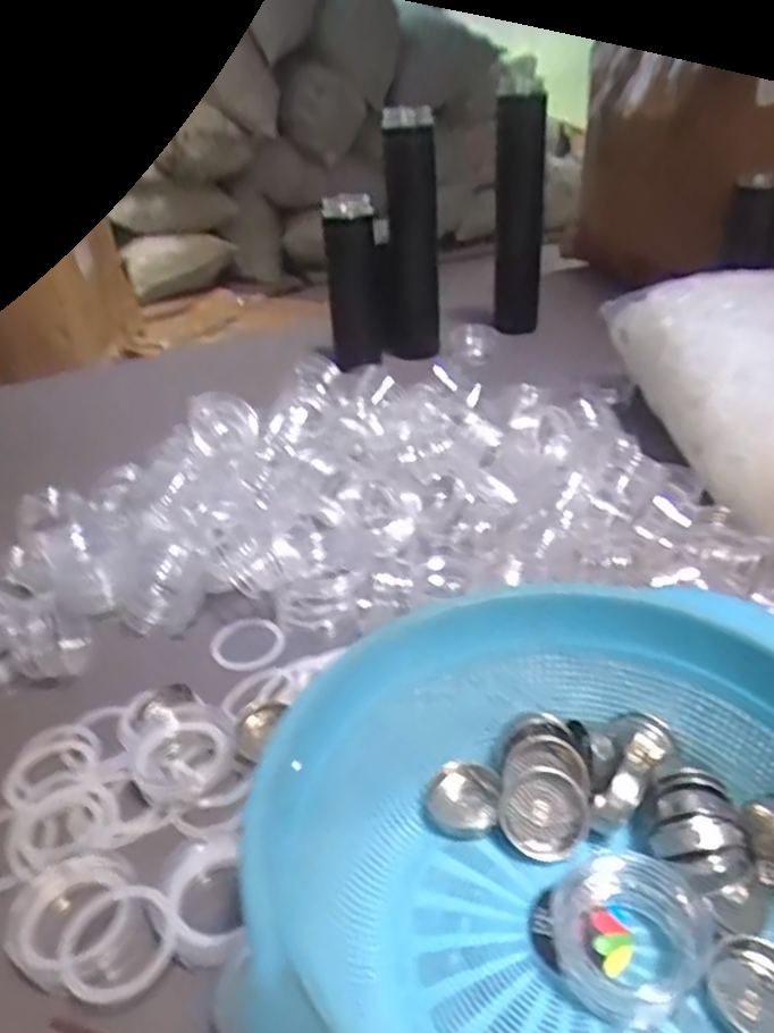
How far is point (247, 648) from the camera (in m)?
0.63
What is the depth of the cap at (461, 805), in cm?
43.9
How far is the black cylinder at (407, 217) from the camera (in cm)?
104.6
